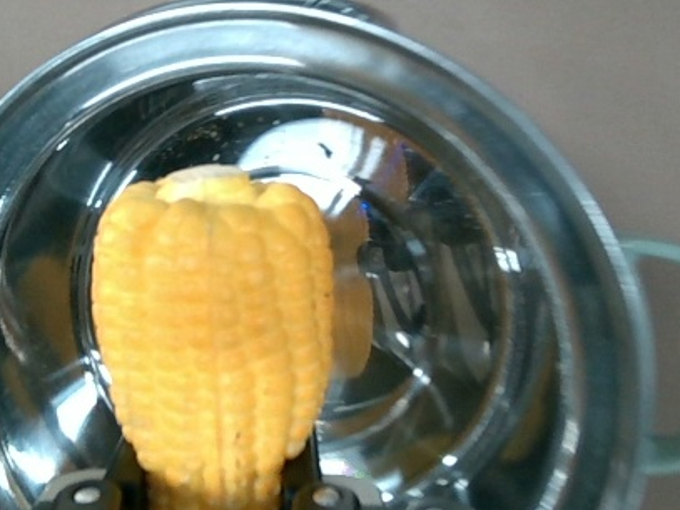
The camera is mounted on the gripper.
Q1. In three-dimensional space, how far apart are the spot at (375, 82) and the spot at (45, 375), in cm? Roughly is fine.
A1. 17 centimetres

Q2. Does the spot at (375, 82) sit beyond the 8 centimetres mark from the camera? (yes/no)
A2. yes

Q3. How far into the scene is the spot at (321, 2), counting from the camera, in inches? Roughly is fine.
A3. 7 inches

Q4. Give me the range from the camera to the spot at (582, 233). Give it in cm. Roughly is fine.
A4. 19 centimetres

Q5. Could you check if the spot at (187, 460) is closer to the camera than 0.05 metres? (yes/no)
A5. no

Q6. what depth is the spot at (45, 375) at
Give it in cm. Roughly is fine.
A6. 25 centimetres

